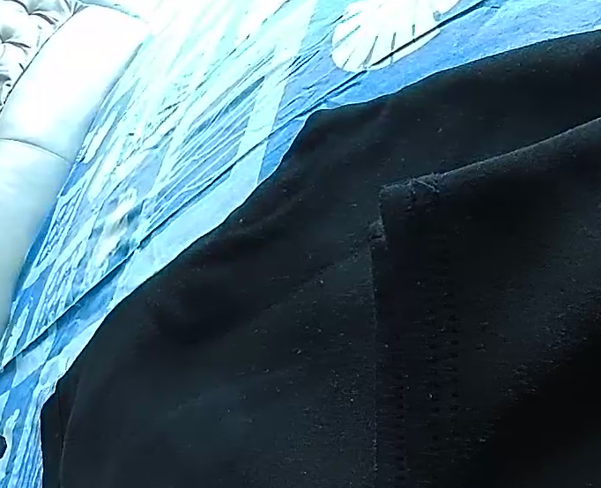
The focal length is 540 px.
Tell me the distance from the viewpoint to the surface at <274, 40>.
0.455 meters from the camera.
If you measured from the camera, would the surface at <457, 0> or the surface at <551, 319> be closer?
The surface at <551, 319> is in front.
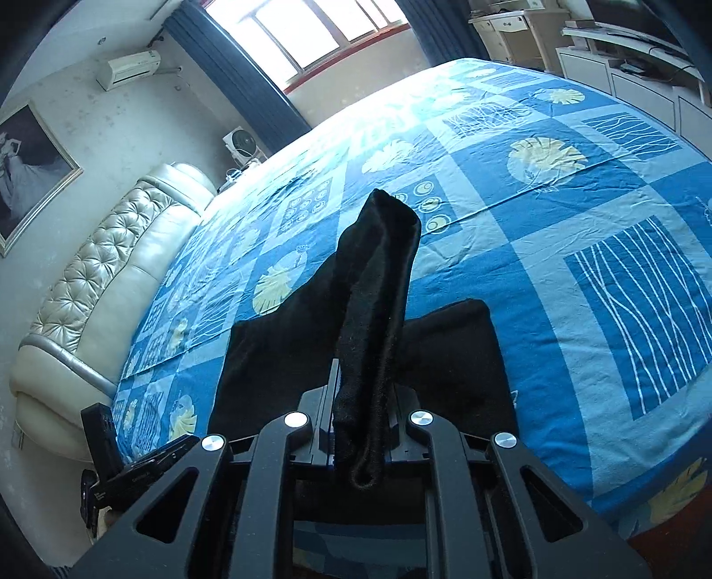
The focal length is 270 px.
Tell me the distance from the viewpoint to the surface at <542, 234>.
0.225 meters from the camera.
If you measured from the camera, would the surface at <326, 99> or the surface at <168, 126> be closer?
The surface at <168, 126> is in front.
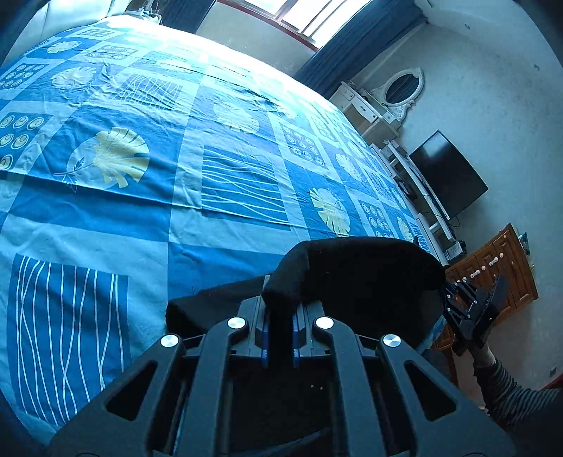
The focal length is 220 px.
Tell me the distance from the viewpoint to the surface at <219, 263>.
0.235 meters from the camera.
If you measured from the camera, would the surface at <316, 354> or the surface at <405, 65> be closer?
The surface at <316, 354> is in front.
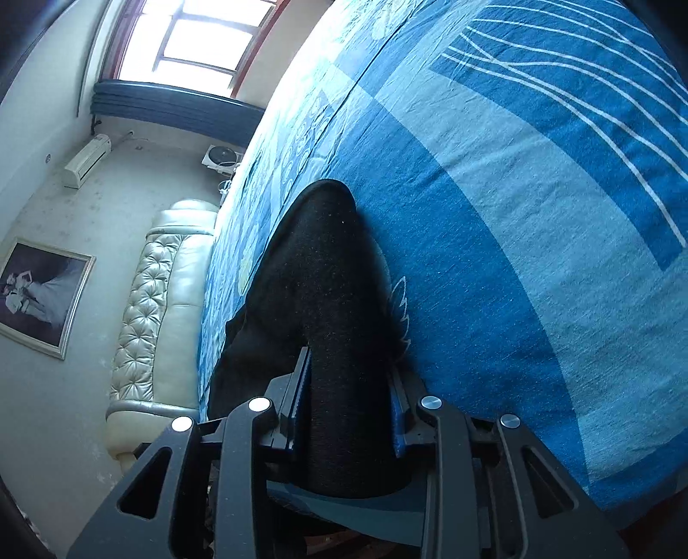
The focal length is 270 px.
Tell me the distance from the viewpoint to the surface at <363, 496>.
0.070 meters from the camera.
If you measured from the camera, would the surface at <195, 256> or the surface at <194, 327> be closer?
The surface at <194, 327> is in front.
